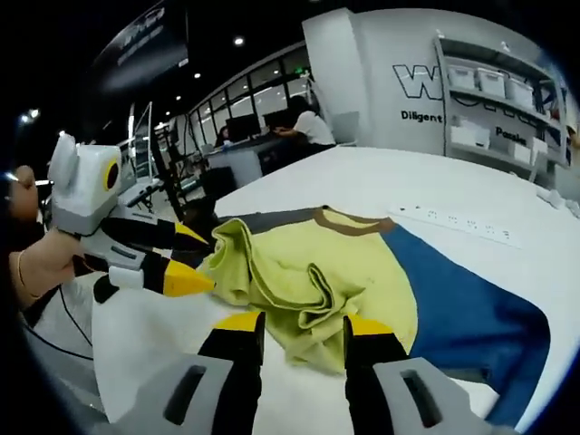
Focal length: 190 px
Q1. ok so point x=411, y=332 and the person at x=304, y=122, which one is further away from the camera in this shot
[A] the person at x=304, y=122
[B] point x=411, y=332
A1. A

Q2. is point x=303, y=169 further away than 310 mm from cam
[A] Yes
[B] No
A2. A

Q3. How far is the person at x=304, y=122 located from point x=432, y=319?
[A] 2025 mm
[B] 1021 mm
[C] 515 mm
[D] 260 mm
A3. A

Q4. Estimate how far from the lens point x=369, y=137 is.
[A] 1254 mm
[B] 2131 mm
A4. B

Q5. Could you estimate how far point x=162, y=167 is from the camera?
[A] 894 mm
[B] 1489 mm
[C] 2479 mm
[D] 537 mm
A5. D

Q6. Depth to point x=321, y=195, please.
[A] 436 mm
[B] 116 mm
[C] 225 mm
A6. A

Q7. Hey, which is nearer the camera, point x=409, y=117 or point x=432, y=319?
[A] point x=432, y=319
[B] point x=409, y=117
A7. A

